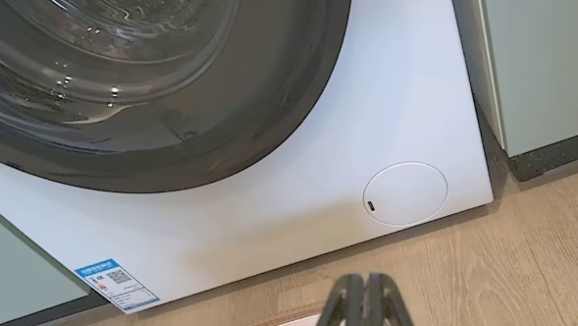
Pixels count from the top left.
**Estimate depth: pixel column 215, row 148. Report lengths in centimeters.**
54.4

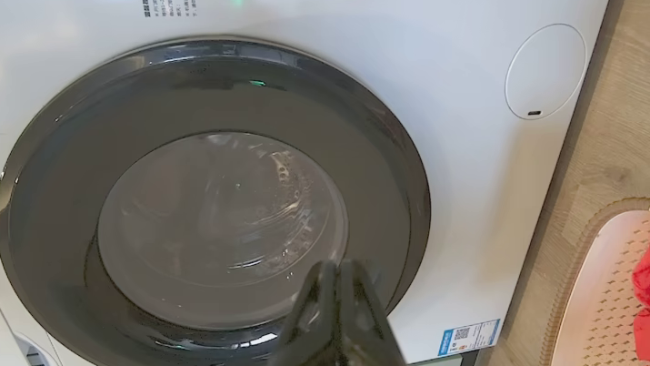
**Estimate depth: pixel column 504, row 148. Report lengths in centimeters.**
57.6

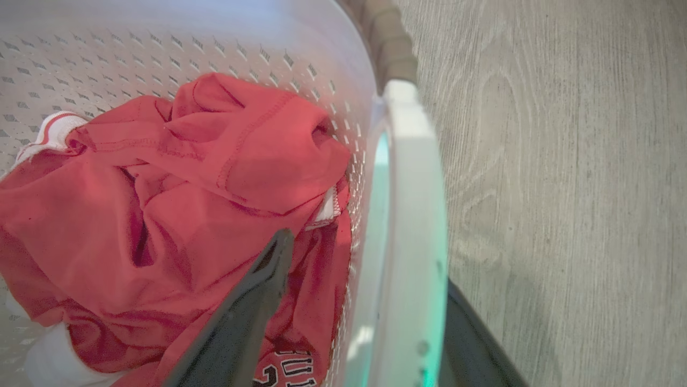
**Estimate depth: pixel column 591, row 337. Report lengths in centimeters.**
18.6

